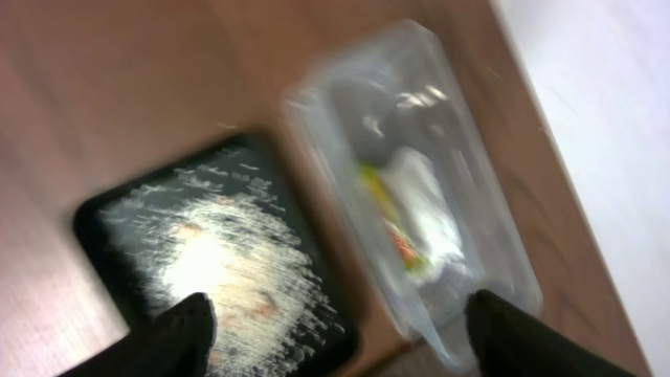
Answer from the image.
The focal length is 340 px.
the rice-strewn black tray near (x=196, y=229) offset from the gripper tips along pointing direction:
0.233 meters
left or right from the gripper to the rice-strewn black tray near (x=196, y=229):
Left
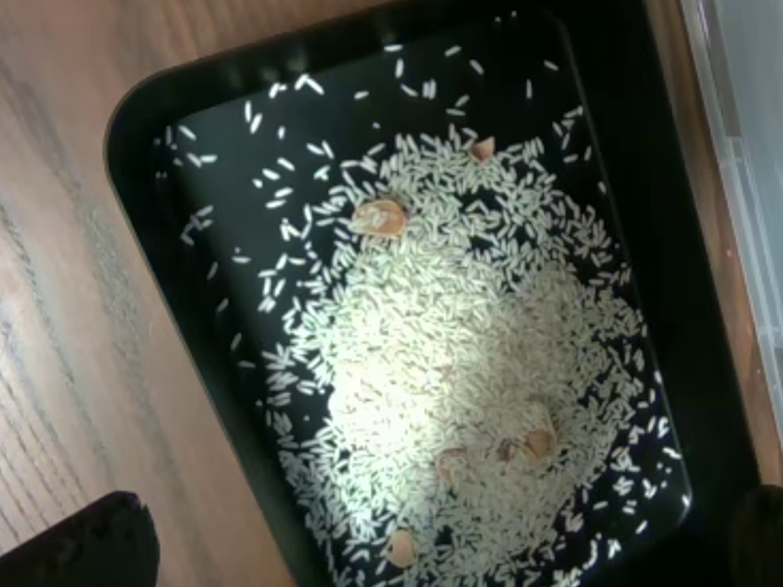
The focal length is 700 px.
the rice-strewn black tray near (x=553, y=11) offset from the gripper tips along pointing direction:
0.224 meters
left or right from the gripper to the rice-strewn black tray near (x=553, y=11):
Right
